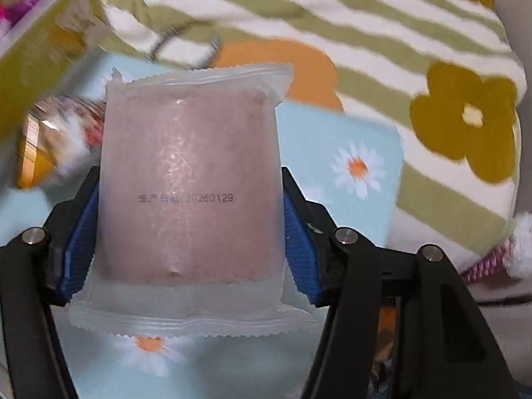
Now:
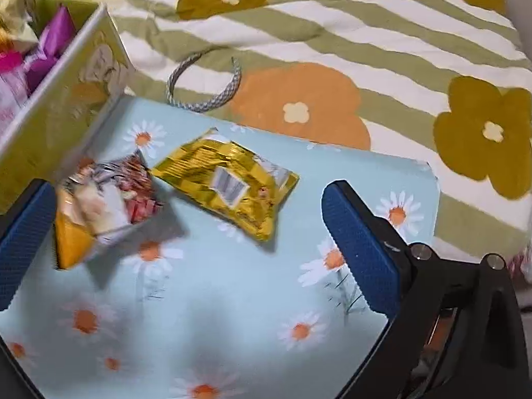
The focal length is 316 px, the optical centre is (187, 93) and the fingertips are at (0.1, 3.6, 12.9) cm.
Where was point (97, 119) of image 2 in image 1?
[72, 68]
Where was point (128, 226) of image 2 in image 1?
[86, 156]
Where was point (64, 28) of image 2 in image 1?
out of view
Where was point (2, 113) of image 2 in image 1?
out of view
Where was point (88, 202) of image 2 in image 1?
[51, 130]
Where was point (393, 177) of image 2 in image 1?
[358, 131]
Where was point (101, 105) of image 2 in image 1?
[77, 55]
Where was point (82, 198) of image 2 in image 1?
[46, 126]
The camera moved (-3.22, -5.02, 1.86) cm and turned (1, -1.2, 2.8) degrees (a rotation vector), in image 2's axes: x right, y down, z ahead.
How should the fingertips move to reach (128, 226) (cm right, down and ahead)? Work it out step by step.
Same point in image 1: (86, 156)
Lens distortion: too large to triangulate
Depth by eye ≈ 24.5 cm
Right of the camera ≈ -4.9 cm
Down from the camera ≈ 11.1 cm
Offset = (right, down, depth) − fingertips = (-4.9, 11.1, 24.5) − (0.1, 3.6, 12.9) = (-5.0, 7.5, 11.6) cm
Is that point where the fingertips would close? no
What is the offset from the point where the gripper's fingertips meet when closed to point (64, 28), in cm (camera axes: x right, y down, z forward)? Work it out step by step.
Same point in image 1: out of view, so can't triangulate
Depth by eye ≈ 32.8 cm
Right of the camera ≈ -13.7 cm
Down from the camera ≈ -7.3 cm
Offset = (right, down, depth) − fingertips = (-13.7, -7.3, 32.8) − (0.1, 3.6, 12.9) = (-13.8, -10.9, 19.9) cm
Is that point where the fingertips would close? no
